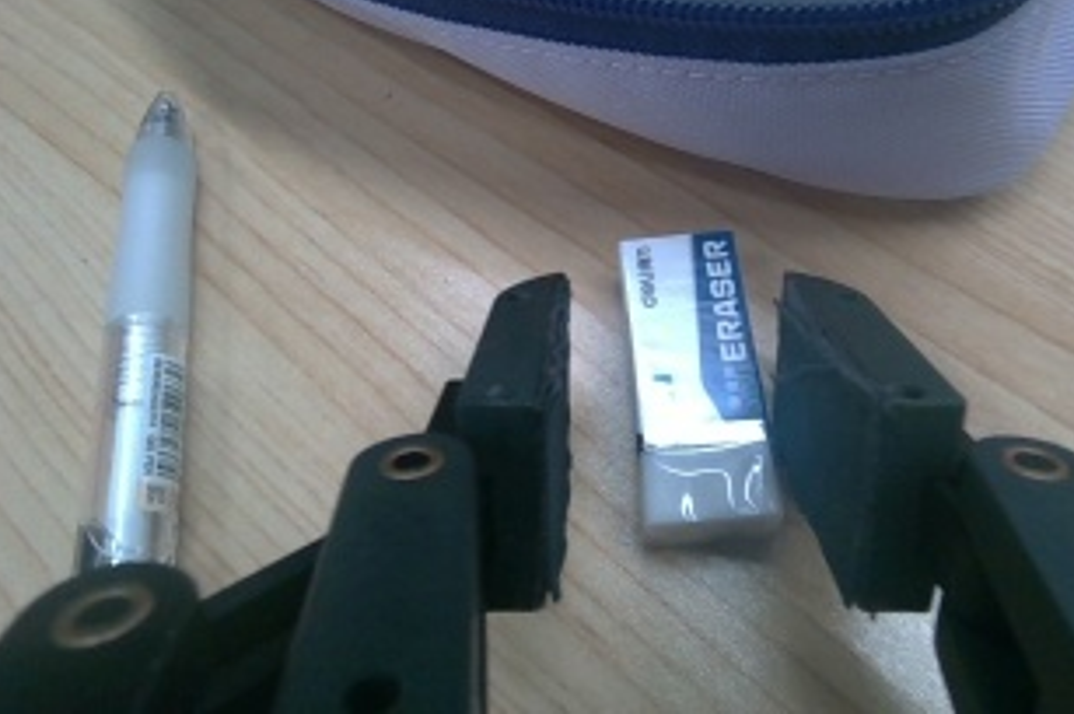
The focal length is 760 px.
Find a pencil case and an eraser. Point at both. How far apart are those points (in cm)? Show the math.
Pencil case: pixel (827, 26), depth ≈ 9.0 cm
Eraser: pixel (711, 498), depth ≈ 9.5 cm
Gap across the image ≈ 5.9 cm
Depth gap = 9.5 - 9.0 = 0.5 cm
Total distance = sqrt(gap across the image^2 + depth gap^2) = sqrt(5.9^2 + 0.5^2) = 5.9 cm
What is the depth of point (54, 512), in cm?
11.1
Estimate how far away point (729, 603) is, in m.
0.098
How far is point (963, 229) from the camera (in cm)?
12.5
